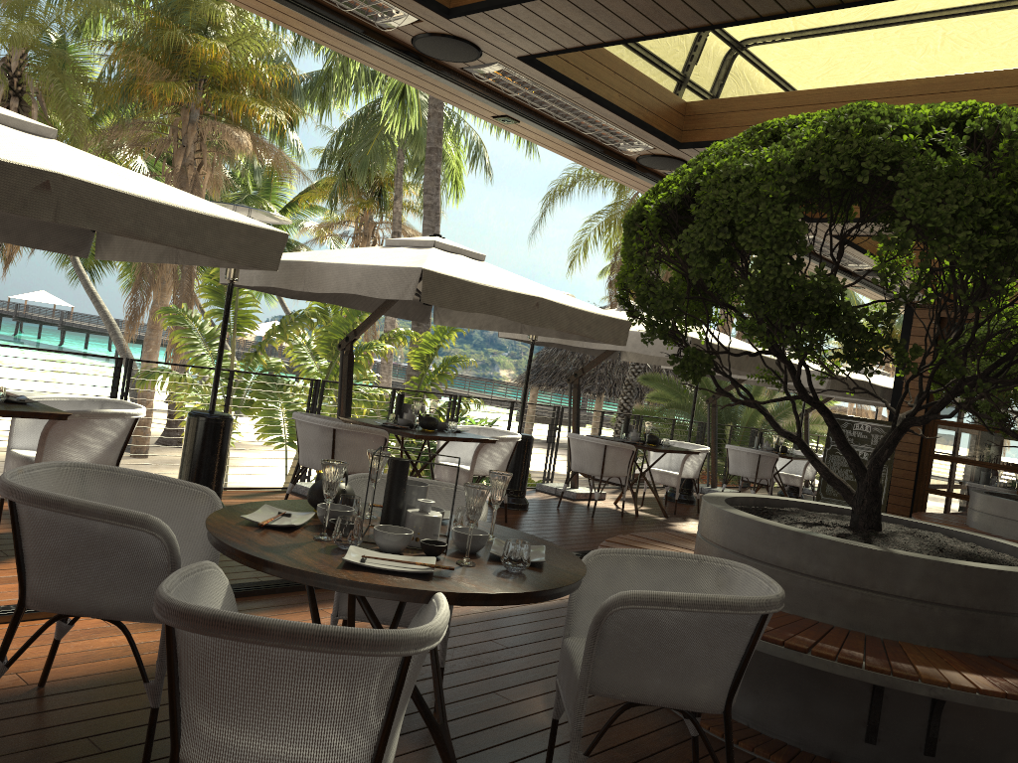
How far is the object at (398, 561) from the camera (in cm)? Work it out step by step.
Edge pixels: (344, 554), (453, 569)
Real size ≈ 29.4 cm
Size in pixels = √((453 - 344)² + (569 - 554)²) = 110 px
Focal length ≈ 880 px
Depth = focal length × real size / size in pixels = 880 × 29.4 / 110 = 235.2 cm
